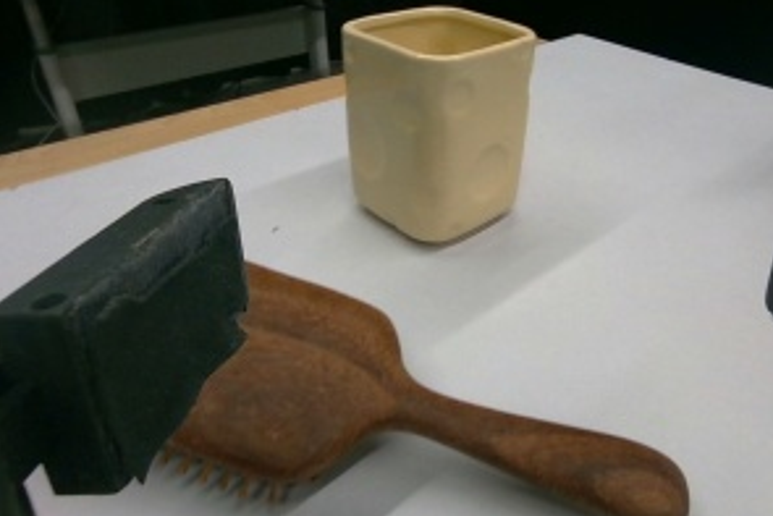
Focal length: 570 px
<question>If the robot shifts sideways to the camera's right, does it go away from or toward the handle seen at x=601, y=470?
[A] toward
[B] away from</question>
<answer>A</answer>
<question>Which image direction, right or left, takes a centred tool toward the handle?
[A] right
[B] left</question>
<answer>A</answer>
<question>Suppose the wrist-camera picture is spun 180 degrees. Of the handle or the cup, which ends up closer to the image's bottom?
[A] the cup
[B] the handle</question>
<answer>A</answer>
